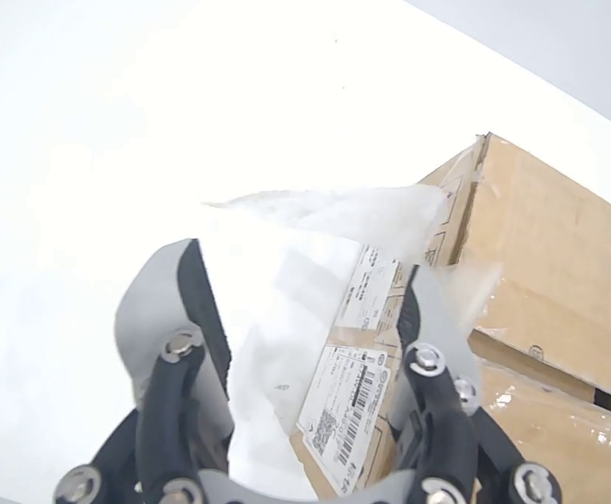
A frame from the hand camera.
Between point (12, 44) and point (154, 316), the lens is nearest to point (154, 316).
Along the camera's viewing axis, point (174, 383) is 8 centimetres out.
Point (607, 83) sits 133 centimetres from the camera.
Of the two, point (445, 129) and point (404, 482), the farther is point (445, 129).
